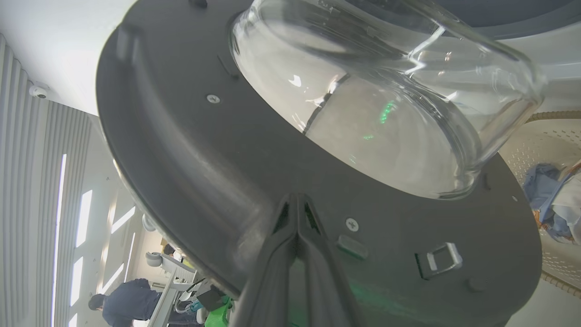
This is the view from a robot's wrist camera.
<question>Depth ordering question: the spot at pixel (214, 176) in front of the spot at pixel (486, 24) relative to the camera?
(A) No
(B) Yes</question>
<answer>B</answer>
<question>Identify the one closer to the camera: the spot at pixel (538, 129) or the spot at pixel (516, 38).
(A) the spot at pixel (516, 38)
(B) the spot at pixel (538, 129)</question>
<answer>A</answer>
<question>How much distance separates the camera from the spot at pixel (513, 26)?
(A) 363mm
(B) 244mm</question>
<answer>B</answer>
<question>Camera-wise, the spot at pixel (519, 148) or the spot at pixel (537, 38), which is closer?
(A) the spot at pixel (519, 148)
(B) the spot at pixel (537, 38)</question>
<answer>B</answer>
